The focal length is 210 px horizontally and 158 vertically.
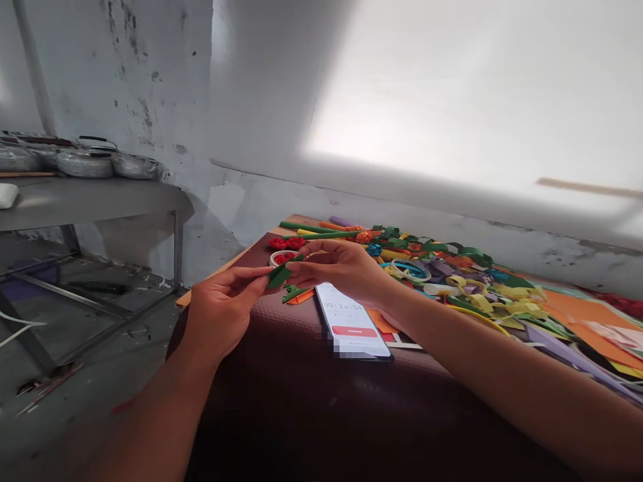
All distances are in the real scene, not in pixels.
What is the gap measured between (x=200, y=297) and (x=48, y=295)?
1.47m

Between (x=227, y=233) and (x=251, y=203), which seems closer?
(x=251, y=203)

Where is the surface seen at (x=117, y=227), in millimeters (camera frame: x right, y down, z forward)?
(-1131, -102, 999)

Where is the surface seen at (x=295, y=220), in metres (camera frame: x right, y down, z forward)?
(-0.092, -0.094, 0.719)

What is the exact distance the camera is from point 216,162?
2.409 feet

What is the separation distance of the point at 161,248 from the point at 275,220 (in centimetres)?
73.8

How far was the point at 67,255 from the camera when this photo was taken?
3.760 ft

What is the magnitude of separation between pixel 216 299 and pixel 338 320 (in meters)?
0.17

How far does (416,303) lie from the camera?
0.23 metres

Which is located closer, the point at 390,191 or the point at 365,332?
the point at 365,332

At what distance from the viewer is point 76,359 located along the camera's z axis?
0.69 m

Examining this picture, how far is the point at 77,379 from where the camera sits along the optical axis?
64.9 cm

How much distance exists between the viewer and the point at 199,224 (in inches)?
35.69

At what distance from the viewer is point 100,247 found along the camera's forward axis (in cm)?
111.0

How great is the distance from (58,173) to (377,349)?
3.468 feet

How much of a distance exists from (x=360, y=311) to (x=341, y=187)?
56.6 centimetres

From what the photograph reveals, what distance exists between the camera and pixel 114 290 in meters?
1.00

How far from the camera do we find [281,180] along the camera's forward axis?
2.462ft

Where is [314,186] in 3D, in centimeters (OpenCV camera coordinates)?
(-3.0, -25.8, 75.1)

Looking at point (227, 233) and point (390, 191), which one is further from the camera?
point (227, 233)

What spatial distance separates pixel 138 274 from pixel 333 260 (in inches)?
58.63
